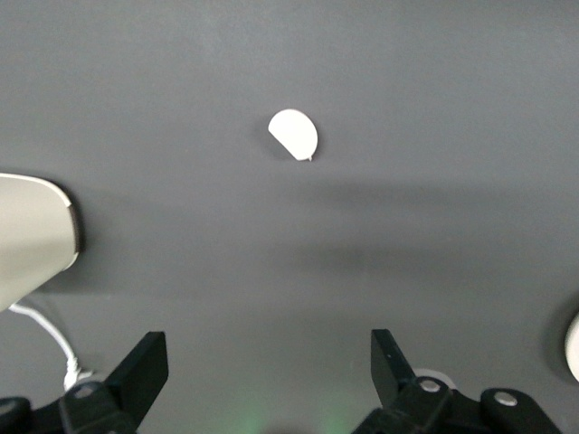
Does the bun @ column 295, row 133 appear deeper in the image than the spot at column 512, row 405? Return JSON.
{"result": true}

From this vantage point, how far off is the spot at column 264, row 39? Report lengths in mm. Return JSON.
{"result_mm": 406}

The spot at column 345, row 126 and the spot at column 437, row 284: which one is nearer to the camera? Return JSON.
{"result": "spot at column 345, row 126"}

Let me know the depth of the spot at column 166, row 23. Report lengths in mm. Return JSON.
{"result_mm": 403}

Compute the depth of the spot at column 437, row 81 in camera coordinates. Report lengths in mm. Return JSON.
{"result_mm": 415}

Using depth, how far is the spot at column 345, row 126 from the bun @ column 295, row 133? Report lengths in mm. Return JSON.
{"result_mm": 67}

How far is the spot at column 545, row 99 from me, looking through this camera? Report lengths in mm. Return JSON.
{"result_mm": 417}

